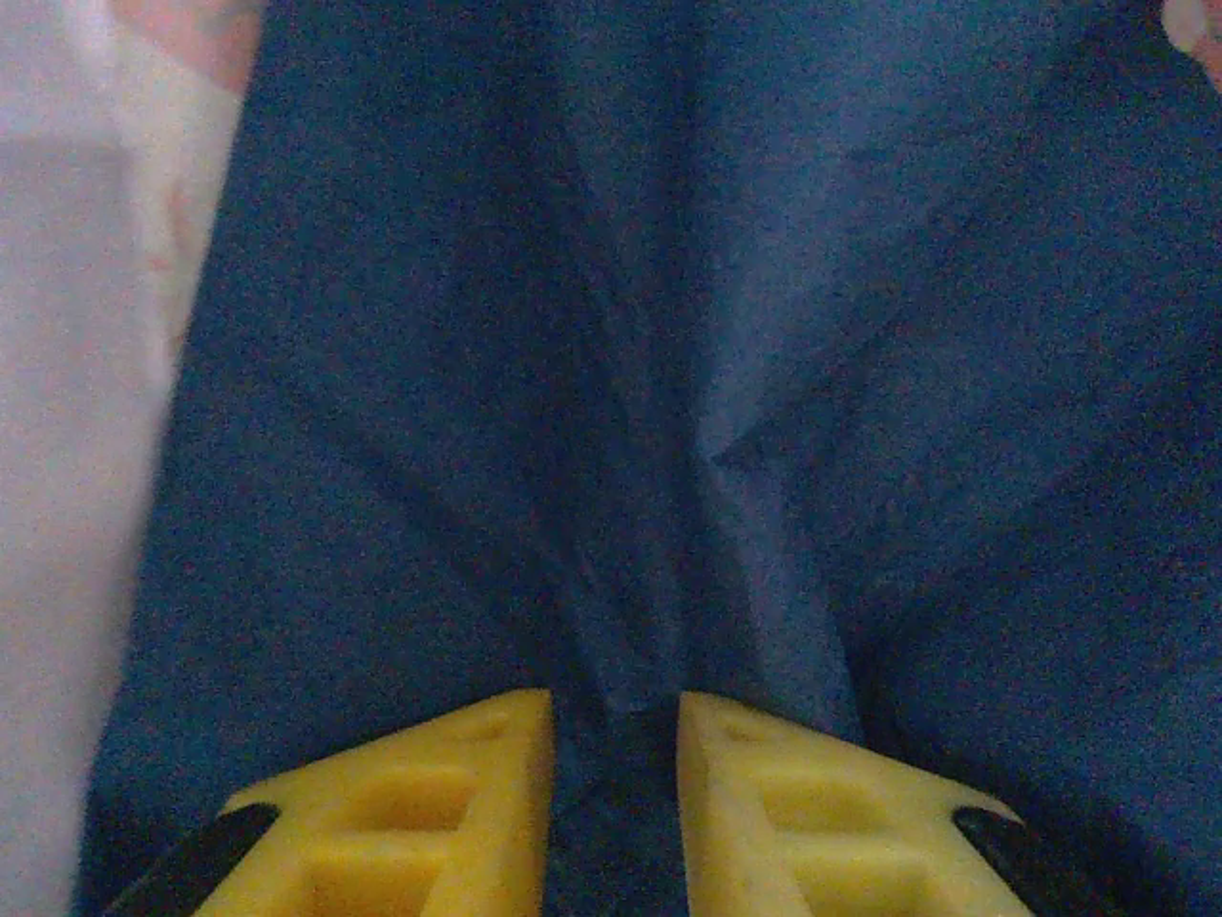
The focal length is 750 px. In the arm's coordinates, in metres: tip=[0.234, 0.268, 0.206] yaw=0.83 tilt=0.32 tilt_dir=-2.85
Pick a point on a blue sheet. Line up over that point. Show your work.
Blue sheet: pixel (736, 358)
Spot straight below the gripper: (618, 726)
Offset right in the image ≈ 0.012 m
Offset up in the image ≈ 0.048 m
Image right, in the arm's axes = (cos(yaw), sin(yaw)) = (cos(0.83), sin(0.83)) = (0.675, 0.738)
Image up, in the arm's axes = (-sin(yaw), cos(yaw)) = (-0.738, 0.675)
Move = offset right × image right + offset up × image up = 0.012 × (0.675, 0.738) + 0.048 × (-0.738, 0.675) = (-0.027, 0.041) m
Target = tip + move = (0.234, 0.268) + (-0.027, 0.041) = (0.207, 0.309) m
Distance to move = √((-0.027)² + 0.041²) = 0.049 m
Lined up already (within 0.02 m)? 0.049 ≥ 0.02, so no
